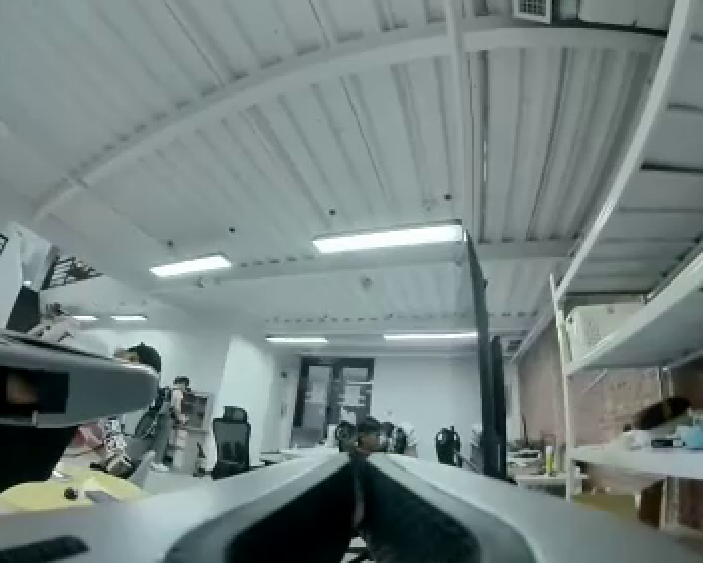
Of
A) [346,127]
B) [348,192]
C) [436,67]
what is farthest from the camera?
[348,192]

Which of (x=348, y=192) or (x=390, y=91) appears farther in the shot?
(x=348, y=192)

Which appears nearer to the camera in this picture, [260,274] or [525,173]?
[525,173]

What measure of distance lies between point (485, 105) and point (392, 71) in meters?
0.608

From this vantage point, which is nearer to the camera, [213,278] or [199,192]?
[199,192]

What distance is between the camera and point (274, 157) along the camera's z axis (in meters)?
2.250

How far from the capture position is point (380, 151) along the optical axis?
212.1 centimetres

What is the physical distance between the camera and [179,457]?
3.880 meters

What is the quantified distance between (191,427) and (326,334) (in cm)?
267.9

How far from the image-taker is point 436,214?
2.630 metres

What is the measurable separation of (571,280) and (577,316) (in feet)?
0.694

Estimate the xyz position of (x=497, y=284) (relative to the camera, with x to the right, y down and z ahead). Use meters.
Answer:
(1.825, 0.018, 3.558)

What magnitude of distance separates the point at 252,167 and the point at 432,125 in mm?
1429

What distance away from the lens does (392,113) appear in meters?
1.831

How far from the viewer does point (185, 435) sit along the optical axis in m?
4.054

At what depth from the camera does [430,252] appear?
3062 mm

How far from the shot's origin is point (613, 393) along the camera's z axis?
67.70 inches

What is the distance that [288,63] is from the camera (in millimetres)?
1527

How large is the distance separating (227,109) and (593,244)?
2060 millimetres

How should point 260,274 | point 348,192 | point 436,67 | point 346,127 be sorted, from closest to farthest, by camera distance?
1. point 436,67
2. point 346,127
3. point 348,192
4. point 260,274

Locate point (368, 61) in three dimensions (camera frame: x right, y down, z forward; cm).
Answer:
(8.1, -111.1, 135.5)

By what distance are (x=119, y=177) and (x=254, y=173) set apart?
142.4cm

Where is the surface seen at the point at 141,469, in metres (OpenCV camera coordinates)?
(-1.100, 0.949, 1.204)
